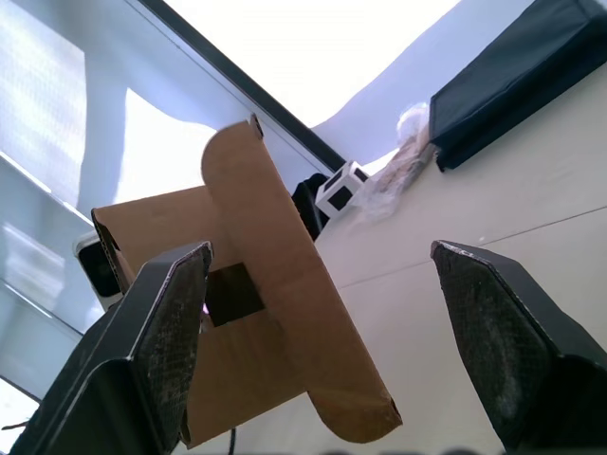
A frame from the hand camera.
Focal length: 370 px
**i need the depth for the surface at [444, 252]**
9.7 cm

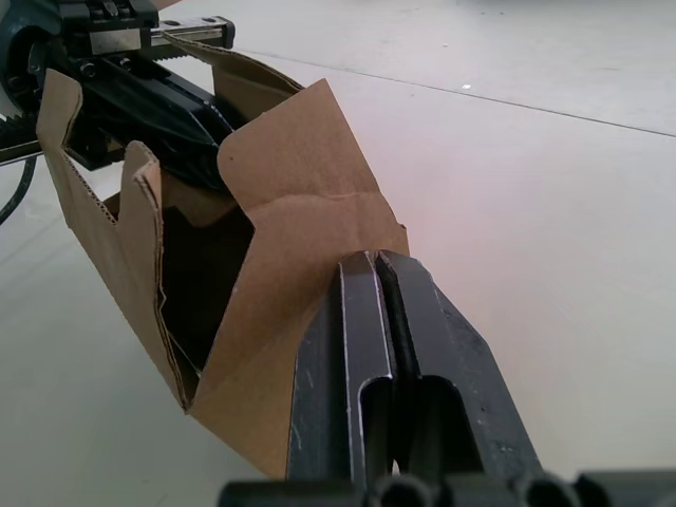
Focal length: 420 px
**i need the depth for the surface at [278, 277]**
9.3 cm

